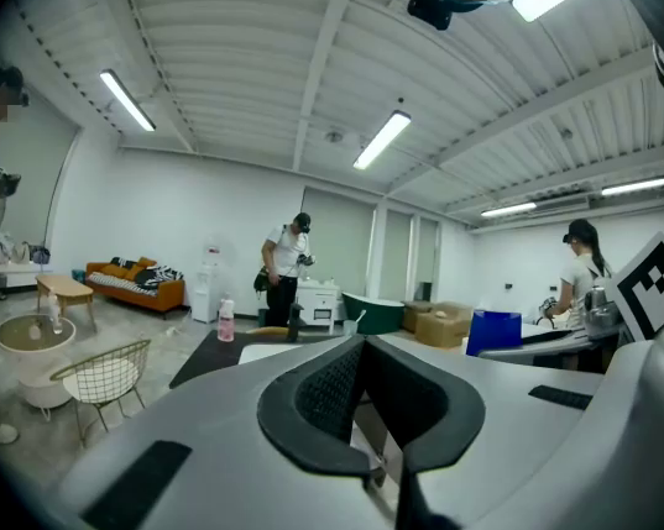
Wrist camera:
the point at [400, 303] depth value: 3.4 m
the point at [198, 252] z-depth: 2.9 m
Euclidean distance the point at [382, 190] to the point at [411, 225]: 1.2 m
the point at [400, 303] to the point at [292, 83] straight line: 3.7 m
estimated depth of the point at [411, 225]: 4.0 m
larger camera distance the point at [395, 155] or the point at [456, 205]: the point at [456, 205]
